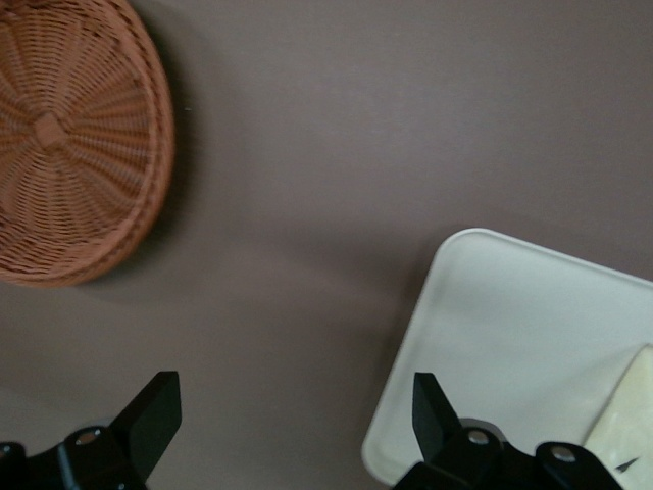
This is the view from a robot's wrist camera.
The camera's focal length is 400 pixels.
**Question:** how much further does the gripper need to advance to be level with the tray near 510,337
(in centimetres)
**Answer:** 18.1 cm.

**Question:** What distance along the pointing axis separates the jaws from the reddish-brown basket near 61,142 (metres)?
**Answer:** 0.246 m.

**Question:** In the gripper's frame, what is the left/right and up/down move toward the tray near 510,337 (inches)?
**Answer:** Right: 6.9 in, down: 2.2 in.

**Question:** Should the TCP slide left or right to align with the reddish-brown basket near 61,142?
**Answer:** Left.

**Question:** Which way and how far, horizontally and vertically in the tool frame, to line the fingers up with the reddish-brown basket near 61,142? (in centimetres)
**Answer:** Left: 24.9 cm, up: 11.9 cm.

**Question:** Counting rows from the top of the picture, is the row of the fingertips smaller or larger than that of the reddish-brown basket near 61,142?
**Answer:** Larger.

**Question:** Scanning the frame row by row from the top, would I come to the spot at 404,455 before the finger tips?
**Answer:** No.

